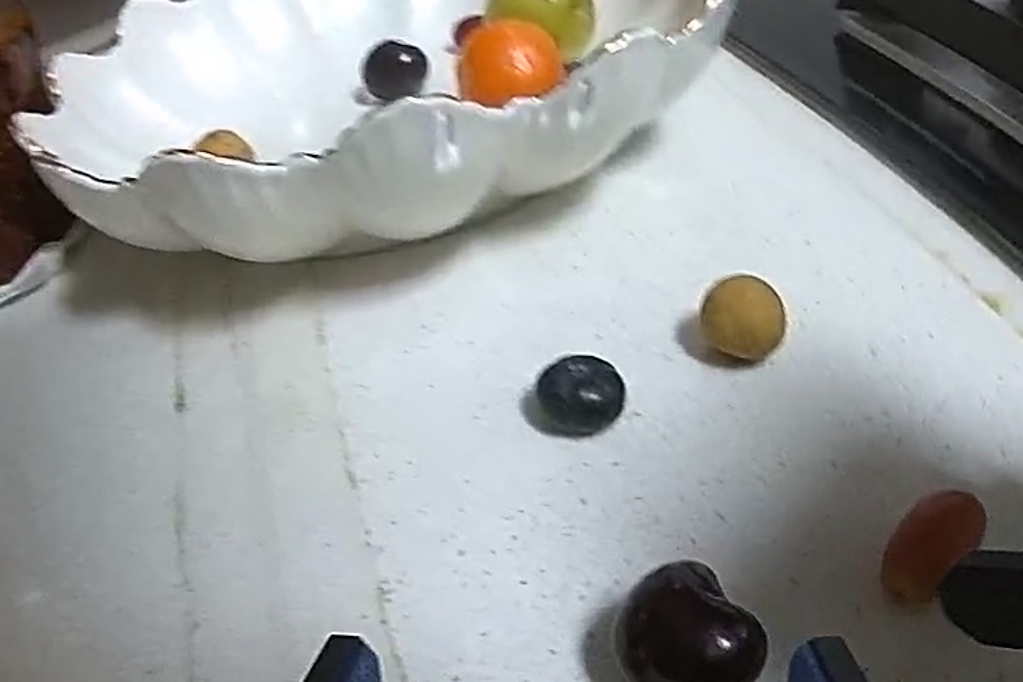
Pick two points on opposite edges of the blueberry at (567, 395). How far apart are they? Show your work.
True span: about 2.2 cm
Edges: (534, 395), (624, 395)
Span in the image = 624 - 534 = 90 px
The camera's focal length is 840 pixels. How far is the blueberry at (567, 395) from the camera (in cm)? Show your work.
Distance from the camera = focal length * true span / span in the image = 840 * 2.2 / 90 = 20.5 cm
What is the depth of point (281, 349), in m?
0.246
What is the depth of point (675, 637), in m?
0.147
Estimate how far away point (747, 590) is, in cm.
17.6
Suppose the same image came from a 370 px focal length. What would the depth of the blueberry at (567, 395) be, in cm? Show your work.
Distance from the camera = focal length * true span / span in the image = 370 * 2.2 / 90 = 9.0 cm
